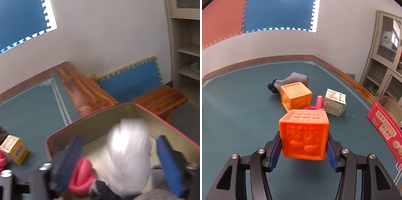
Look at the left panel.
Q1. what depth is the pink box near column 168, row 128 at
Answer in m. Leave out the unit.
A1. 0.191

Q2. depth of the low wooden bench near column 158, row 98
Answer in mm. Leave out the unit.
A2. 810

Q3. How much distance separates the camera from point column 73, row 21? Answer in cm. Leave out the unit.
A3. 78.5

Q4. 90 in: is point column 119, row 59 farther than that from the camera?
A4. No.

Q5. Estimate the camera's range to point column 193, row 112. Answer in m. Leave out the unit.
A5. 1.156

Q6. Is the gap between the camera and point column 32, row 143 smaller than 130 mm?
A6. No.

